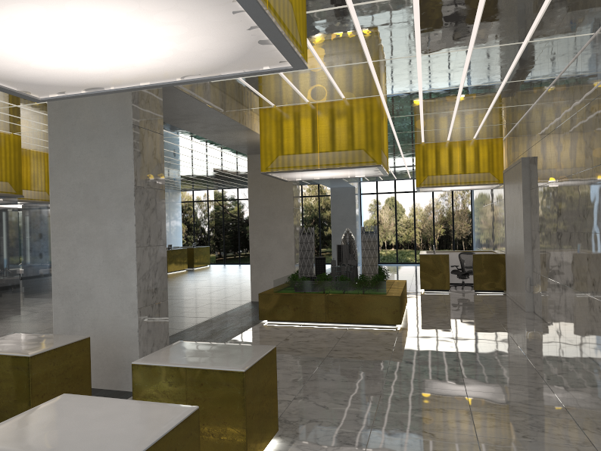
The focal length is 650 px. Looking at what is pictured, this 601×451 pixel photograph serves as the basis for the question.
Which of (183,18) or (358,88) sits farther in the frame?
(358,88)

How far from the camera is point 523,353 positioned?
1461cm

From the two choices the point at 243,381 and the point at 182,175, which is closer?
the point at 243,381

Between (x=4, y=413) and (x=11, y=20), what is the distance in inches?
197

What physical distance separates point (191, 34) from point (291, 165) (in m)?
12.7

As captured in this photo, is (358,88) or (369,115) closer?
(358,88)

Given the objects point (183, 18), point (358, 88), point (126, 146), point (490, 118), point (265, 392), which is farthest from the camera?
point (490, 118)

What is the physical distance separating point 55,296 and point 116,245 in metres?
1.47

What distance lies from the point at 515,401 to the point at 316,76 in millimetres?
7555

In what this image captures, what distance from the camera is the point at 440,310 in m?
21.6

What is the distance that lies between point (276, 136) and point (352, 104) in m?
2.05

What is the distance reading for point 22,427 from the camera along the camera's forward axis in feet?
14.6

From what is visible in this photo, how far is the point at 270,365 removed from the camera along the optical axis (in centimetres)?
788

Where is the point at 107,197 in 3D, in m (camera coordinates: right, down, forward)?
(-3.11, -0.48, 10.27)

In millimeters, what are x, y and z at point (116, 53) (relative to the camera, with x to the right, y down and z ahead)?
(-1546, -1491, 5385)

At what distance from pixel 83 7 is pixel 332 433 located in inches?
245

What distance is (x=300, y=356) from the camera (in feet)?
44.5

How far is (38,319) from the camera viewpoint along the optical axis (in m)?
18.5

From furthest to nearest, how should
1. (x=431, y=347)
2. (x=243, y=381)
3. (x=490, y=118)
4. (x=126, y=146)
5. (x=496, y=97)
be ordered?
(x=490, y=118) → (x=496, y=97) → (x=431, y=347) → (x=126, y=146) → (x=243, y=381)

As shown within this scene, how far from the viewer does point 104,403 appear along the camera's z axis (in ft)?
17.1

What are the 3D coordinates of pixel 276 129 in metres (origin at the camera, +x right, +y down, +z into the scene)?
(-0.65, -2.60, 17.85)

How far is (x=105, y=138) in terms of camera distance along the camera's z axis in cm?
1028

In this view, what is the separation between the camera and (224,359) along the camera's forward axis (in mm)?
7225
